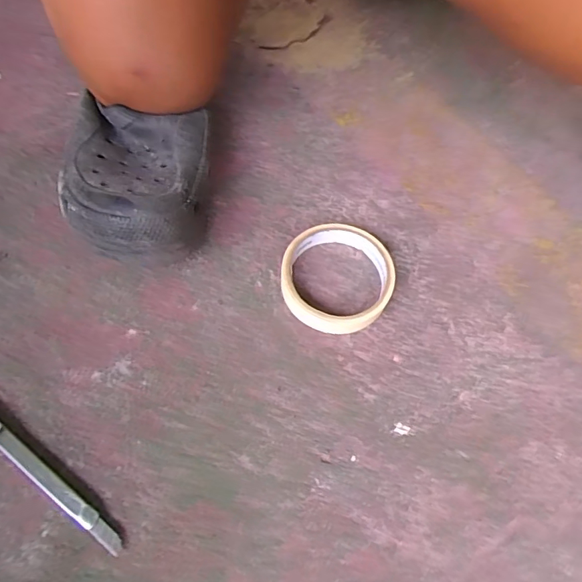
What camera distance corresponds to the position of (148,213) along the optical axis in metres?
0.328

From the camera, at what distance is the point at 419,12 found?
575mm

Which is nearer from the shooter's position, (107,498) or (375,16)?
(107,498)

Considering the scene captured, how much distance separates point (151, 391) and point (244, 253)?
136 millimetres

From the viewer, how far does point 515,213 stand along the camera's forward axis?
1.401 ft

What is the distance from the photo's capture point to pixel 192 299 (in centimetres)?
36.6

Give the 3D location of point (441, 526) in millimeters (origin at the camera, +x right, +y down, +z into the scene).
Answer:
(97, 153, 300)

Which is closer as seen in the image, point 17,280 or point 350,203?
point 17,280

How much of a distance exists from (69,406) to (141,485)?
0.078 m

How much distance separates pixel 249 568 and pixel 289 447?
0.078 metres

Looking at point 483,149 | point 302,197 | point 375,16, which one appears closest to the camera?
point 302,197

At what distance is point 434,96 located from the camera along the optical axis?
1.623 feet

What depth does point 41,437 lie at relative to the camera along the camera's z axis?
31.1 cm

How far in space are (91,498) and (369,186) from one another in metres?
0.338

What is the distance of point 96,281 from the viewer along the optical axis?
0.370 meters

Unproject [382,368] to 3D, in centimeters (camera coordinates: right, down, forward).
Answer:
(6.8, 5.8, 34.7)

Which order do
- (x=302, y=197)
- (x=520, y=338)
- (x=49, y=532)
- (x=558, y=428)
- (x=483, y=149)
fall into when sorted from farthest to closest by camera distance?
1. (x=483, y=149)
2. (x=302, y=197)
3. (x=520, y=338)
4. (x=558, y=428)
5. (x=49, y=532)

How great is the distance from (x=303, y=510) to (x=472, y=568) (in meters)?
0.112

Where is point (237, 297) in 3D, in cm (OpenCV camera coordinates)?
(-4.3, 0.5, 36.9)

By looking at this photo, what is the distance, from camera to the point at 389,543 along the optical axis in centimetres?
29.3

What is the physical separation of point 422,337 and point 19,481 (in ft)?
0.991

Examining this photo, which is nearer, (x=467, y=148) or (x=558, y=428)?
(x=558, y=428)

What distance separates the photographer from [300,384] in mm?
336
